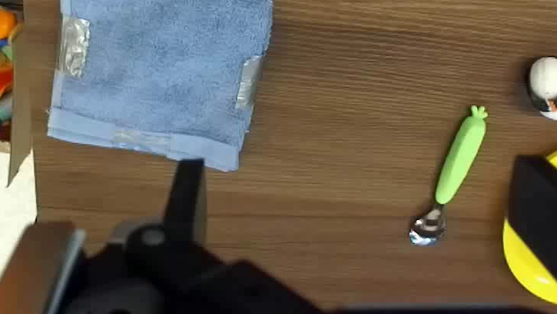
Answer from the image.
(1) Please report the distance between the lens and the towel located at <163, 58>. Tell me briefly.
Solution: Maybe 0.473 metres.
(2) Based on this photo, what's the distance between the towel located at <163, 58> and the spoon located at <459, 167>? Answer in a sentence.
Solution: My estimate is 0.281 metres.
(3) Find the distance between the spoon located at <459, 167> and the camera. Tell me briefly.
Solution: Approximately 0.517 metres.
(4) What is the distance between the spot at <20, 178> and the spot at <94, 239>, measured point to point? Tell me briefly.
Solution: Somewhere around 0.830 metres.
(5) Give the depth of the spot at <20, 178> relative to the camera. Tell me briefly.
Solution: About 1.276 metres from the camera.
(6) Does the spot at <429, 155> fall at a range of less than 0.3 metres from the camera?
Solution: no
(7) How far into the scene is the spot at <324, 188>, counting from the camera? Answer in a sentence.
Solution: It's 0.540 metres away.
